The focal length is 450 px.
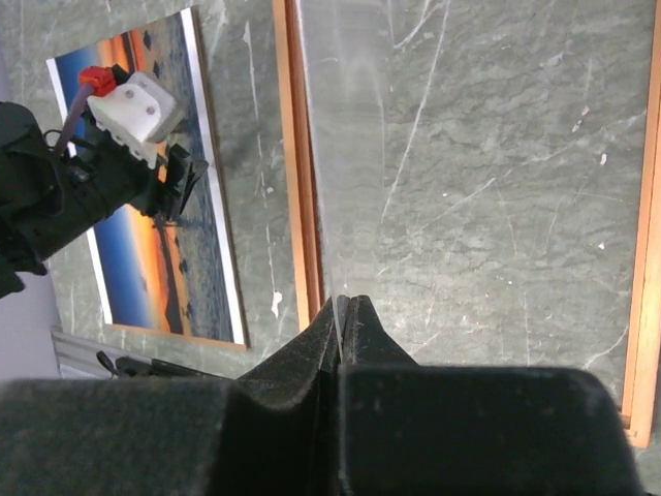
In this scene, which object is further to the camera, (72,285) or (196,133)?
(72,285)

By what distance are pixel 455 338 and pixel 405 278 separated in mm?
75

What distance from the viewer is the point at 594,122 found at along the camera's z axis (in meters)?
0.321

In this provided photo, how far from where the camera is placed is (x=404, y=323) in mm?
449

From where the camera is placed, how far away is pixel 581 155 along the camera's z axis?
0.330 m

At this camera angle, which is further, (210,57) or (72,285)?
(72,285)

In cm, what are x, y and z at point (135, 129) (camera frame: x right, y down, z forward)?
(-15.0, -9.2, 35.9)

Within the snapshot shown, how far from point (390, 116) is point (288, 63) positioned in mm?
119

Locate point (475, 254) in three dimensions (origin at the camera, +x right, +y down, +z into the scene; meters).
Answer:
(0.131, 0.006, 0.394)

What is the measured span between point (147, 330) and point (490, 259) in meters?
0.529

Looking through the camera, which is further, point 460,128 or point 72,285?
point 72,285

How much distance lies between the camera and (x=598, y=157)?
0.324 m

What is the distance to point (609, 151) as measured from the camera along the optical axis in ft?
1.046

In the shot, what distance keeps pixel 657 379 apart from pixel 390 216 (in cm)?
26.2

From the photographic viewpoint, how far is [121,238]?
0.673m

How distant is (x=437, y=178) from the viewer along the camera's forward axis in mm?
398

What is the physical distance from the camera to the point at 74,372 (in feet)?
2.767

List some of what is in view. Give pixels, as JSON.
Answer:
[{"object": "thin clear pane", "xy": [351, 185]}]
